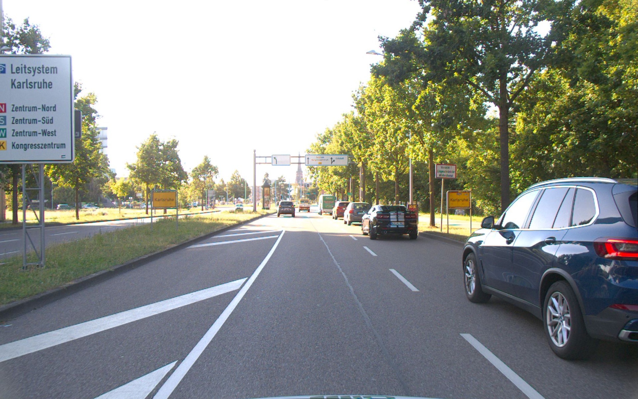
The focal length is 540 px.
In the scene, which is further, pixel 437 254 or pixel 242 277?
pixel 437 254

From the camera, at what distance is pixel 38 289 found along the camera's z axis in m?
7.95

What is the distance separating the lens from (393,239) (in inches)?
822

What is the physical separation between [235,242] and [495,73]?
10505 mm

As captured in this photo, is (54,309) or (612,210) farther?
(54,309)

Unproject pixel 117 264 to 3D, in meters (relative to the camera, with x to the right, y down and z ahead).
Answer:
(-4.34, 1.36, 11.27)

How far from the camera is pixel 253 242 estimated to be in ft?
64.8

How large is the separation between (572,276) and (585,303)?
30cm

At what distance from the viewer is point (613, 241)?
464 cm

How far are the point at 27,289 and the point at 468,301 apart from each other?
6707 mm

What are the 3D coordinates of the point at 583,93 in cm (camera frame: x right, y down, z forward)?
(1336, -503, 2769)

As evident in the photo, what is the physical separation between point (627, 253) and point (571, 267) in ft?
2.58

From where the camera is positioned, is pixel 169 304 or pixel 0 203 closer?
pixel 169 304

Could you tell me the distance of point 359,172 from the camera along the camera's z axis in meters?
67.7

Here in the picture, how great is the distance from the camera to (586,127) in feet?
91.5

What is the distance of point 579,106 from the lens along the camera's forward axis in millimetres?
27664

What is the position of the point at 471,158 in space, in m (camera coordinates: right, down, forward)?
(13.97, -3.41, 50.94)

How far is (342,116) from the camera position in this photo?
57.0 meters

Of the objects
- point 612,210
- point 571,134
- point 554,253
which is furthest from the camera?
point 571,134

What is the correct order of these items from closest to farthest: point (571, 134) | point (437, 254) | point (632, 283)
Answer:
point (632, 283) < point (437, 254) < point (571, 134)

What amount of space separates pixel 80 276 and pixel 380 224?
12516 mm

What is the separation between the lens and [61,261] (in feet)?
37.0

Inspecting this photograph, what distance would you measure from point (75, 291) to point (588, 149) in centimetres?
2506
